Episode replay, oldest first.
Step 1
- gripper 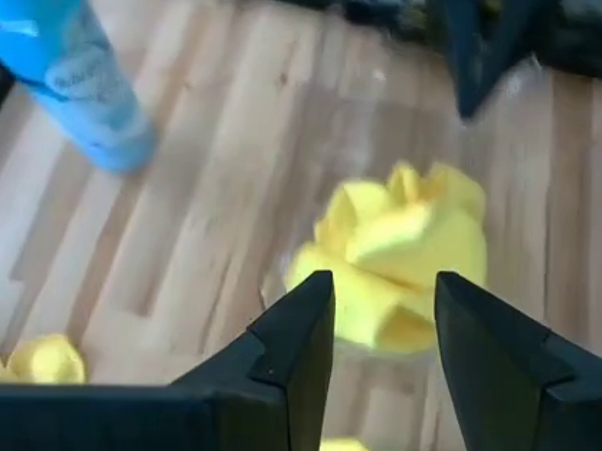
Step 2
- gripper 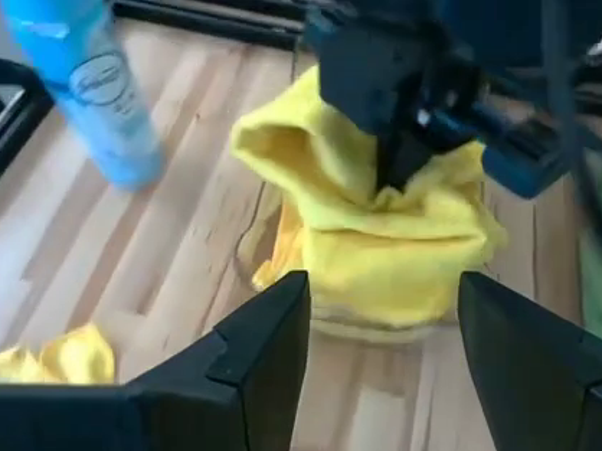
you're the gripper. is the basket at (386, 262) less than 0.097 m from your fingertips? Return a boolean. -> false
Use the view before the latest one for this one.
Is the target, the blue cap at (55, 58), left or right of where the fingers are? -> left
